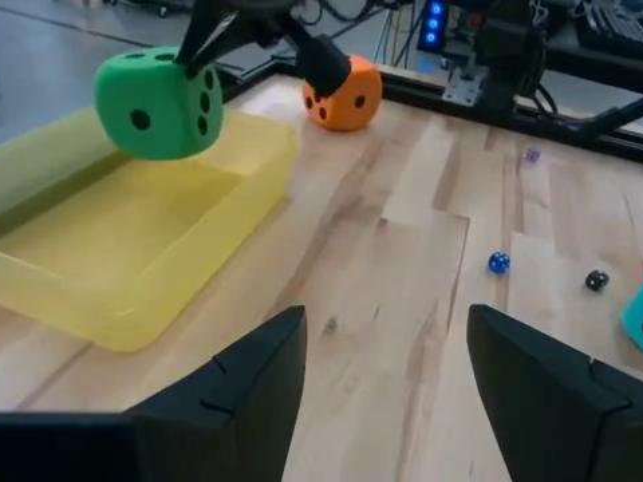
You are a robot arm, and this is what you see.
The range from the camera to point (473, 295) is 36 centimetres.
The distance from the camera to point (30, 283) is 26 centimetres.
From the viewpoint of this photo, point (618, 32) is 87 centimetres away.
Of point (419, 406) and point (165, 42), the more distant from the viewpoint is point (165, 42).
When point (55, 93) and point (42, 371) are compared by distance to the camera, the closer is point (42, 371).
The segment joining point (618, 32) and point (42, 371) has a length of 112 centimetres.
